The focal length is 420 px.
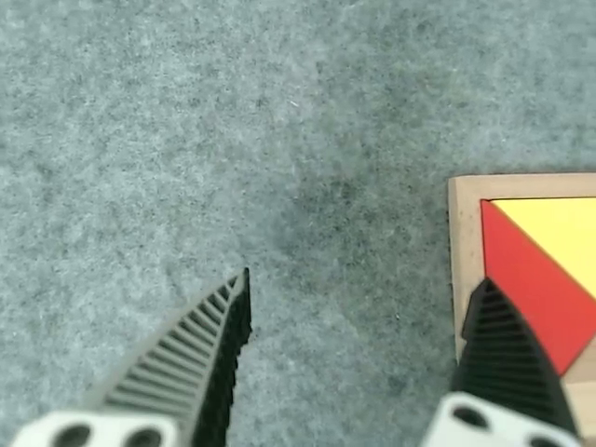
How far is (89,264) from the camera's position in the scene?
167 millimetres

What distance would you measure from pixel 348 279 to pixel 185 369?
90 millimetres

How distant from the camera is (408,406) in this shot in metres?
0.165

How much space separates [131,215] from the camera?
0.551 feet

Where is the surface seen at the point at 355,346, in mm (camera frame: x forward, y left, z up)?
(165, -26, -50)

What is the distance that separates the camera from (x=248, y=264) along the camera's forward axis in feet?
0.547

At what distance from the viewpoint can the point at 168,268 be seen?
167 mm

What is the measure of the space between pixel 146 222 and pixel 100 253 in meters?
0.022

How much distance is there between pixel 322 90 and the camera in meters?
0.171

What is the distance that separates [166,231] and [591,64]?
0.184 metres

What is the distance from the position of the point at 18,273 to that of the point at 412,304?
155 millimetres

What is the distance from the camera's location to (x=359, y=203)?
0.168m

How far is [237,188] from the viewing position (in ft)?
0.554

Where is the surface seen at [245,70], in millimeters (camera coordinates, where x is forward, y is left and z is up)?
(171, 18, 60)

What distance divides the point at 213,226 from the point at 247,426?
78 millimetres

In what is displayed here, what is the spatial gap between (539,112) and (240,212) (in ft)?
0.413

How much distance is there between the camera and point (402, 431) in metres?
0.164

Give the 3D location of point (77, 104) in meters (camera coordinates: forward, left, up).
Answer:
(0.170, 0.085, 0.046)
